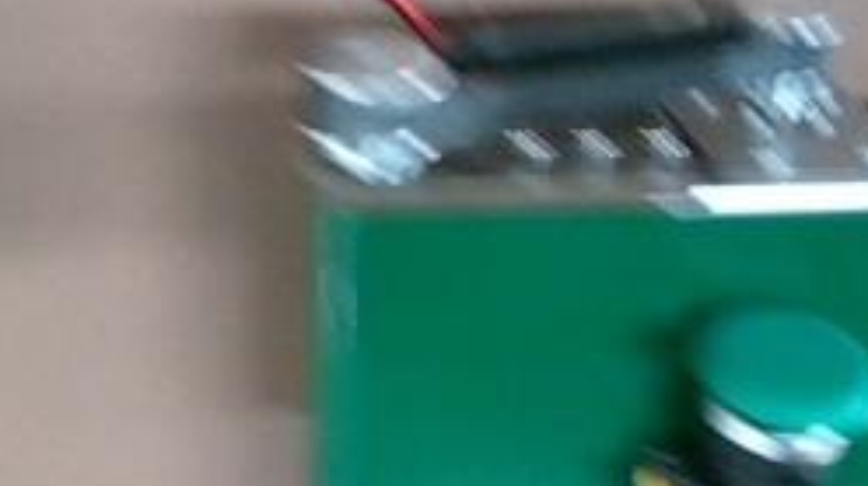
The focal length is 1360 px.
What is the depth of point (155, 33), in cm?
31.8
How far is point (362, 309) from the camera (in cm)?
28.4
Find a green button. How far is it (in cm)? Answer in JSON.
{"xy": [778, 365], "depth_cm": 29.6}
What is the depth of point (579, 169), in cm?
28.0
